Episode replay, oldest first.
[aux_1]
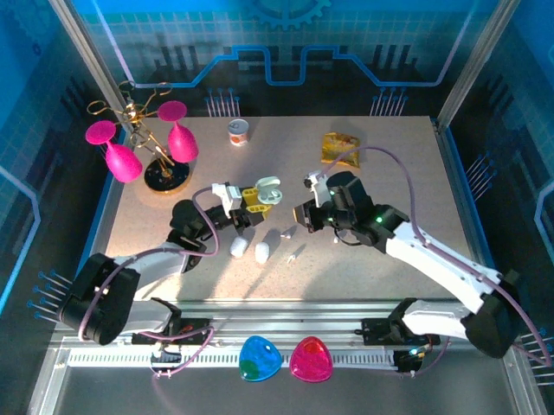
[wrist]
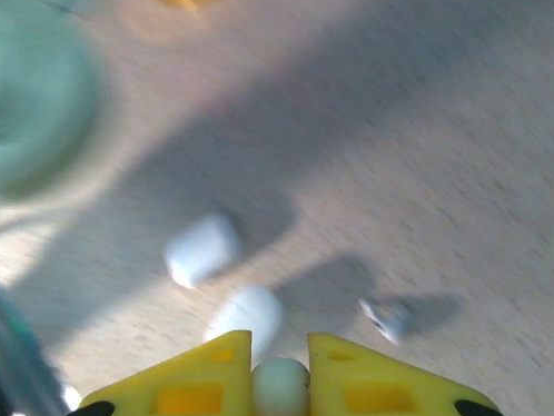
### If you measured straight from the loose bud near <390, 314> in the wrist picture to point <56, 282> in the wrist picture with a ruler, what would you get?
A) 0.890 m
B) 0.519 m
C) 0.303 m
C)

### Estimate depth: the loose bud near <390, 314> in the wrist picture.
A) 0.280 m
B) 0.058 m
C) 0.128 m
A)

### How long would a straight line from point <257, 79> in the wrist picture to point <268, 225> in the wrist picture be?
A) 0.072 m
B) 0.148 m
B)

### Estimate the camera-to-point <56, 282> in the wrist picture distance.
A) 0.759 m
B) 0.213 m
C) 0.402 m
C)

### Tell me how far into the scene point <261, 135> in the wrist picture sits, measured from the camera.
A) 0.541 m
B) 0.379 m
B)

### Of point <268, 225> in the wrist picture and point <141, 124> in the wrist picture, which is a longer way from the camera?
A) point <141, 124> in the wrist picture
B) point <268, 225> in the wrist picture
A)

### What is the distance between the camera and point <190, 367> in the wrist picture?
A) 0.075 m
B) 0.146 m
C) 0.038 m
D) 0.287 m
A)

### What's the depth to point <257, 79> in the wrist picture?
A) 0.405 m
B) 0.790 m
A)

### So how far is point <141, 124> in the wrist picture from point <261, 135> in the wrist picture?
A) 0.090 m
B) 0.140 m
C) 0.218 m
B)

